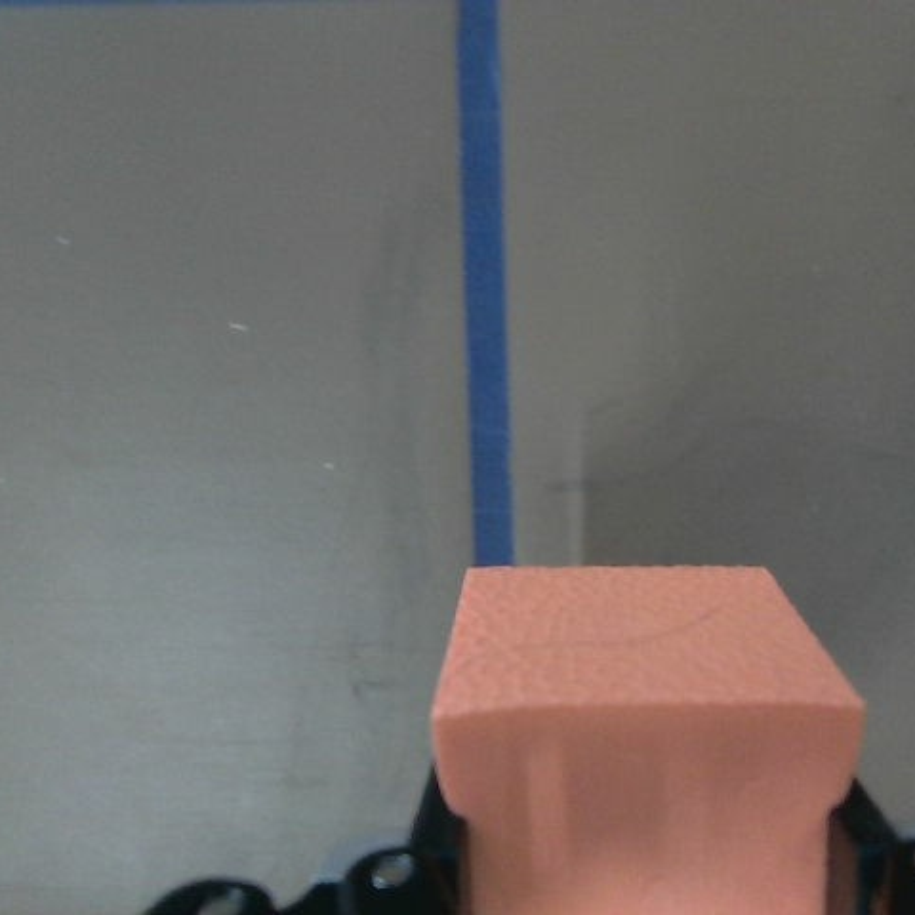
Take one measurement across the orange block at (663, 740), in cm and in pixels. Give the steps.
True size ≈ 5.7 cm
Edge pixels: (435, 740), (858, 740)
Apparent size = 858 - 435 = 423 px
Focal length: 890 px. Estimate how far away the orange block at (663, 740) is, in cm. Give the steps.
Depth = focal length * true size / apparent size = 890 * 5.7 / 423 = 12.0 cm
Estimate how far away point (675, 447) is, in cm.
21.6
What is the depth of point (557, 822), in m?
0.121
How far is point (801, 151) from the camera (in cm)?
20.7
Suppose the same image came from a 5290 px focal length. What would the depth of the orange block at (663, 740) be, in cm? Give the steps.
Depth = focal length * true size / apparent size = 5290 * 5.7 / 423 = 71.3 cm
